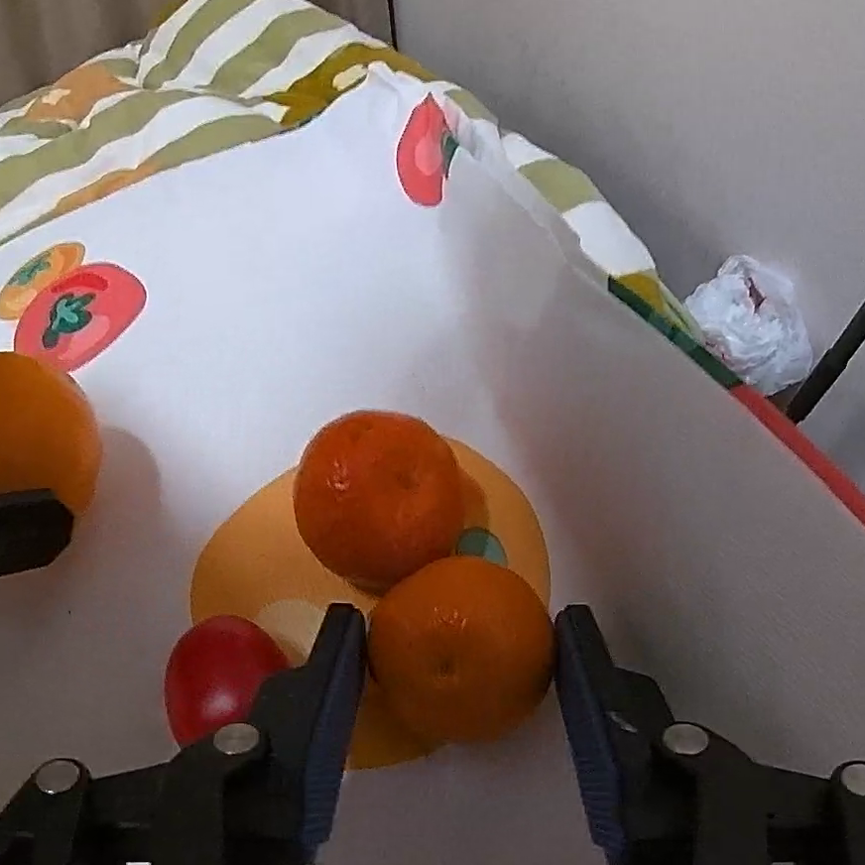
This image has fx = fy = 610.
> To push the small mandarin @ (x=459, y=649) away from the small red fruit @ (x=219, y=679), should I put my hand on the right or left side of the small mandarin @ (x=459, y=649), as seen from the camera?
left
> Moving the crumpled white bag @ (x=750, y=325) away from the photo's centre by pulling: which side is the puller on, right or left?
right
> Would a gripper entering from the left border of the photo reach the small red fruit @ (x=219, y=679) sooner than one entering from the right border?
yes
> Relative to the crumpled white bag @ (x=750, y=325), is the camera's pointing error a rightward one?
no
